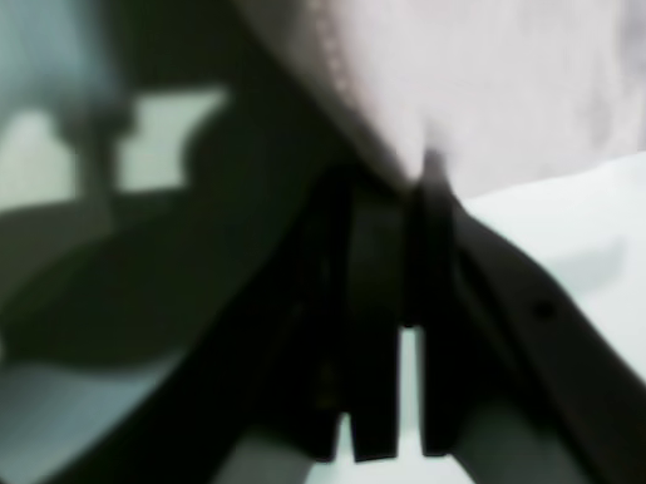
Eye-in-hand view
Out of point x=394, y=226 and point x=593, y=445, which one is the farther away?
point x=394, y=226
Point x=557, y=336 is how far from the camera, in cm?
7.3
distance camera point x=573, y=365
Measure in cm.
6.9
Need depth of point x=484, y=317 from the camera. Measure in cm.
8.0
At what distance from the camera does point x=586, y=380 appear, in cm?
6.7
